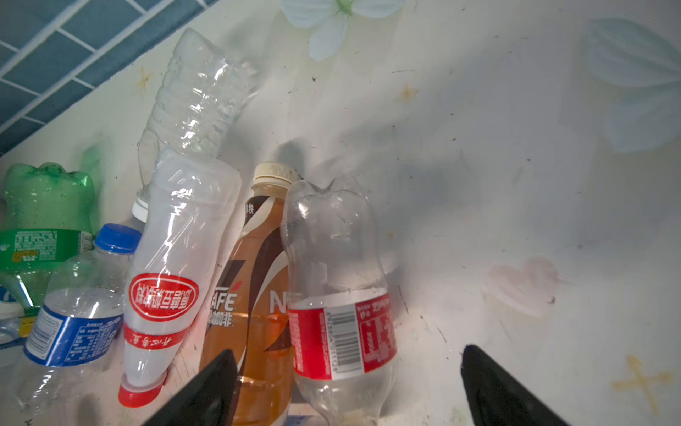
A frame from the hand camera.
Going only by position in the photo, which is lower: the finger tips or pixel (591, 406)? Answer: pixel (591, 406)
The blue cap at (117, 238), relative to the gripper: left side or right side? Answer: left
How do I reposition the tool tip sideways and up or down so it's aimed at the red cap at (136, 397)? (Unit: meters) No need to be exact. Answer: 0.18 metres to the left, then 0.12 metres down
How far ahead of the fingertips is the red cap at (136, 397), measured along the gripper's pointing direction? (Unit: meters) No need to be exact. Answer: 0.06 metres
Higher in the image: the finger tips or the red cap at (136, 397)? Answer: the finger tips
